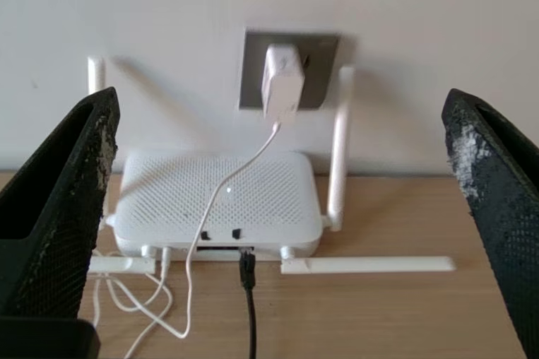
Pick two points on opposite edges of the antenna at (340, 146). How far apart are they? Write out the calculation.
Real size ≈ 16.9 cm
Edges: (333, 230), (347, 65)
Size in the image = √((347 - 333)² + (230 - 65)²) = 166 px
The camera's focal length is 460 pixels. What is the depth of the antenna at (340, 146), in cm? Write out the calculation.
Depth = focal length × real size / size in the image = 460 × 16.9 / 166 = 46.8 cm
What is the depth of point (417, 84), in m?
0.476
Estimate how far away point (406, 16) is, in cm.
42.7
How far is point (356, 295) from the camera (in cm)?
43.4
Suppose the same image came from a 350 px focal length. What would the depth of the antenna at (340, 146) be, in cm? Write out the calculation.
Depth = focal length × real size / size in the image = 350 × 16.9 / 166 = 35.6 cm
